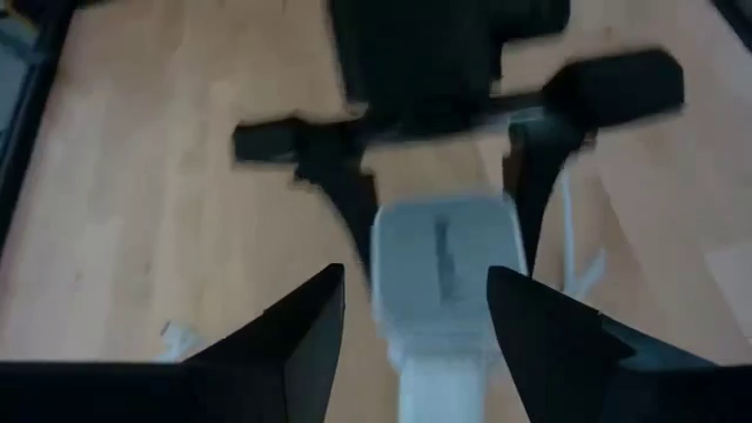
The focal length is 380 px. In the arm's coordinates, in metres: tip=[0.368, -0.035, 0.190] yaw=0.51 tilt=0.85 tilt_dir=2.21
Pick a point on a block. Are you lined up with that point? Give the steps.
Block: at (437, 378)
Where the gripper would land if lowered vertically: (421, 316)
Error right in the picture ≈ 0.004 m
Error up in the picture ≈ -0.021 m
Picture right, in the arm's axes = (cos(yaw), sin(yaw)) = (cos(0.51), sin(0.51)) = (0.873, 0.488)
Picture up, in the arm's axes = (-sin(yaw), cos(yaw)) = (-0.488, 0.873)
Move = error right × picture right + error up × picture up = 0.004 × (0.873, 0.488) + (-0.021) × (-0.488, 0.873) = (0.014, -0.016) m
Goal = tip + move = (0.368, -0.035) + (0.014, -0.016) = (0.382, -0.051) m
Length of the move = √(0.014² + (-0.016)²) = 0.021 m
Lined up (within 0.02 m)? 0.021 ≥ 0.02, so no
